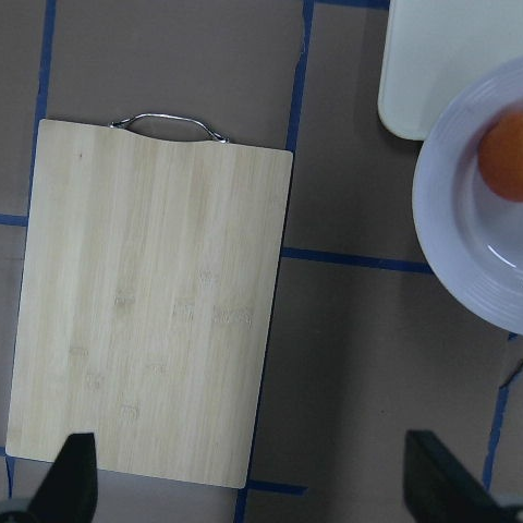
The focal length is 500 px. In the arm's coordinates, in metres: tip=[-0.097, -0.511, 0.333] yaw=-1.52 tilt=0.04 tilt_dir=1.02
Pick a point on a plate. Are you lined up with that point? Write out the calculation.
Plate: at (485, 244)
Spot straight below the gripper: (230, 294)
Gap right in the picture ~ 0.221 m
Gap up in the picture ~ 0.048 m
Picture right, in the arm's axes = (cos(yaw), sin(yaw)) = (cos(-1.52), sin(-1.52)) = (0.051, -0.999)
Picture up, in the arm's axes = (-sin(yaw), cos(yaw)) = (0.999, 0.051)
Move = gap right * picture right + gap up * picture up = 0.221 * (0.051, -0.999) + 0.048 * (0.999, 0.051) = (0.059, -0.218) m
Target = tip + move = (-0.097, -0.511) + (0.059, -0.218) = (-0.038, -0.729) m
Distance to move = sqrt(0.059**2 + (-0.218)**2) = 0.226 m
Lined up (within 0.02 m)? 0.226 >= 0.02, so no
